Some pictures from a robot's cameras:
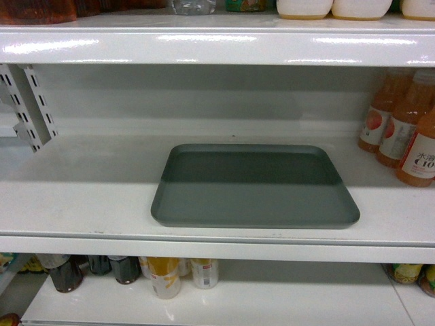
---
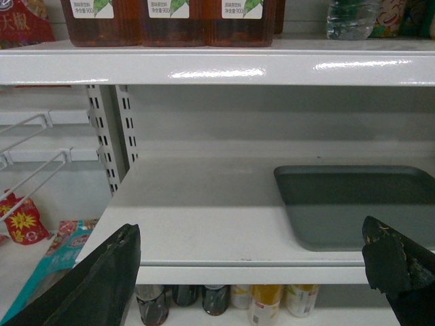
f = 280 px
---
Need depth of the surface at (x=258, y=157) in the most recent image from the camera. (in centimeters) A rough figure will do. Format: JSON {"estimate_cm": 70}
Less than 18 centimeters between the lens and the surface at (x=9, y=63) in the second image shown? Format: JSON {"estimate": false}
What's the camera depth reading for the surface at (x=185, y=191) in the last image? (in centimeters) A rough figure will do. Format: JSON {"estimate_cm": 57}
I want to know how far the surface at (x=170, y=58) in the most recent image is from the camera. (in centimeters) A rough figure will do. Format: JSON {"estimate_cm": 24}
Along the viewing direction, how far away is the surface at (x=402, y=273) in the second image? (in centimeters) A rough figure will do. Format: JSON {"estimate_cm": 8}
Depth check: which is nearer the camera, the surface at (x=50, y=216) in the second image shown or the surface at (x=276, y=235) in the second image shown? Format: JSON {"estimate": "surface at (x=276, y=235) in the second image shown"}
